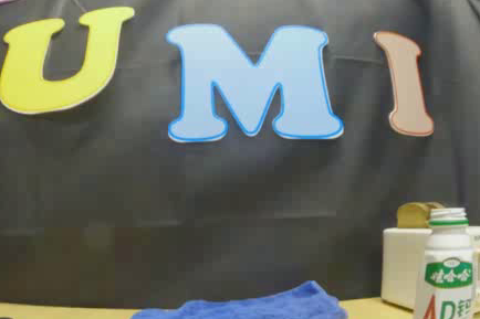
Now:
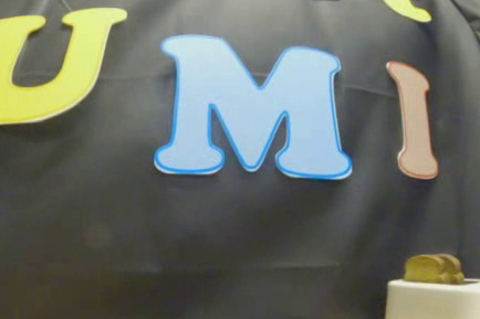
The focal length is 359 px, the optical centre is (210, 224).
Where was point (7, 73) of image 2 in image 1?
[37, 70]
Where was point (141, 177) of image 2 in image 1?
[158, 147]
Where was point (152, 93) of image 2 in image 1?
[163, 77]
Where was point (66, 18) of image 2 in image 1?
[82, 19]
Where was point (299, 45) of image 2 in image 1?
[289, 24]
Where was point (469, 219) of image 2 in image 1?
[468, 173]
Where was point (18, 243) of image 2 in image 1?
[59, 209]
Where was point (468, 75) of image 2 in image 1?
[462, 40]
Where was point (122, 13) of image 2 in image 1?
[130, 11]
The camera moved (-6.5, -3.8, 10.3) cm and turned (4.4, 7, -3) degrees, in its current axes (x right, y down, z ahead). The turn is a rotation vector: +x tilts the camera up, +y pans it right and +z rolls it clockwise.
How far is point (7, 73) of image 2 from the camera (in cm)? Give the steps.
In image 1: (37, 70)
Lens distortion: too large to triangulate
Depth by eye ~ 53.5 cm
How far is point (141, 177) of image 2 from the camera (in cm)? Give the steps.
In image 1: (158, 147)
Lens distortion: too large to triangulate
Depth by eye ~ 57.7 cm
